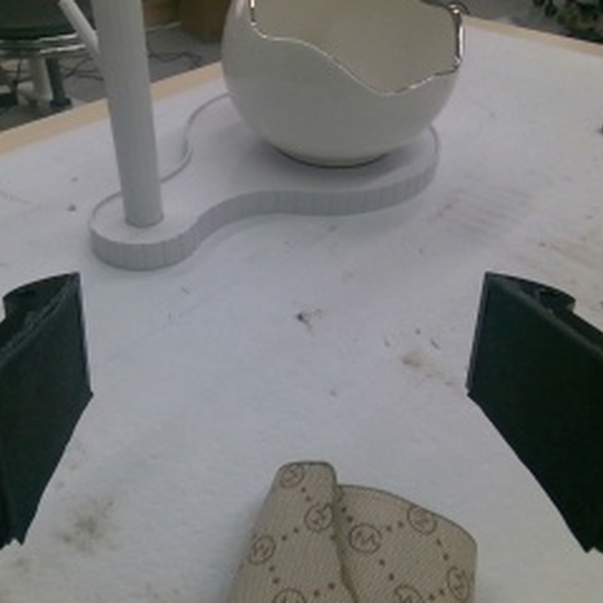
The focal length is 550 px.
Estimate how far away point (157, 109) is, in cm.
41.8
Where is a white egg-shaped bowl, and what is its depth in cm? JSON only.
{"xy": [340, 76], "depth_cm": 26.4}
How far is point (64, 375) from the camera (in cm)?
9.5
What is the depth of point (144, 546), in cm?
17.1
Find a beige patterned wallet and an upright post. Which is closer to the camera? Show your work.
Beige patterned wallet: pixel (358, 541), depth: about 14.6 cm
Upright post: pixel (126, 119), depth: about 24.7 cm
Depths: 14.6 < 24.7
Closer to the camera: beige patterned wallet
